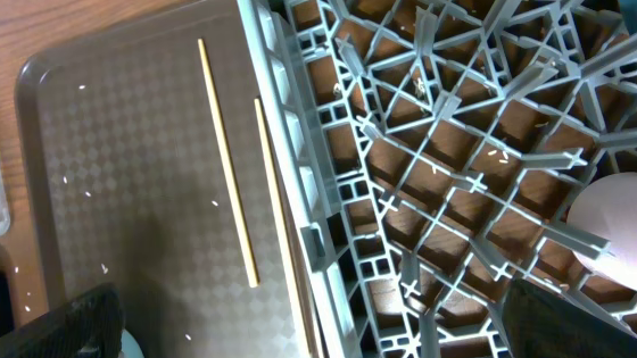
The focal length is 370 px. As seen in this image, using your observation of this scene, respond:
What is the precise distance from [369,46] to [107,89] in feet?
0.89

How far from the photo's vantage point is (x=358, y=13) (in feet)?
1.03

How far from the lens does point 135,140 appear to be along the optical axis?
0.37 metres

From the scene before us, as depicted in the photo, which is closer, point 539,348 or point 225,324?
point 539,348

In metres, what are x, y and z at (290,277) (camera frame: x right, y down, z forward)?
(-0.025, 0.090, 0.336)

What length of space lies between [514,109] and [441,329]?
0.606ft

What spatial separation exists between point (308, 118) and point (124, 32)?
227 millimetres

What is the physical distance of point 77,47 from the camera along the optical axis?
15.08 inches

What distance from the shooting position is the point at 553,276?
291 millimetres

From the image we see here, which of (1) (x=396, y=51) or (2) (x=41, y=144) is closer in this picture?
(1) (x=396, y=51)

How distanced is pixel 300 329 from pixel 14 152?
1.250 ft

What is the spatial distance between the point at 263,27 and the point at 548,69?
6.99 inches

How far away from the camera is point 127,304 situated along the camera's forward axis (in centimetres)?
38.3

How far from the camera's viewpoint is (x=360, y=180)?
1.004ft

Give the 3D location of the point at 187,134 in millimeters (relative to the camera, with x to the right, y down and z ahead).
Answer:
(-128, -43, 359)

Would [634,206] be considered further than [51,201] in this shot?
No

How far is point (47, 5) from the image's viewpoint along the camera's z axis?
1.313 ft

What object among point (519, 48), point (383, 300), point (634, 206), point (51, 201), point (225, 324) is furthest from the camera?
point (51, 201)

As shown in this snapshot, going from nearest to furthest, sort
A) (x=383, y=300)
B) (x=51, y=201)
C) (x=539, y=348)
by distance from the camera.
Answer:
(x=539, y=348) < (x=383, y=300) < (x=51, y=201)

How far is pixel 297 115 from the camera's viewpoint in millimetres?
268

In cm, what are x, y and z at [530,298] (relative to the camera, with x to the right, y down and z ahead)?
(5.0, 2.8, 8.6)

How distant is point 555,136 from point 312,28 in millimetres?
211

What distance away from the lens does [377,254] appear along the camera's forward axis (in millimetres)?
310
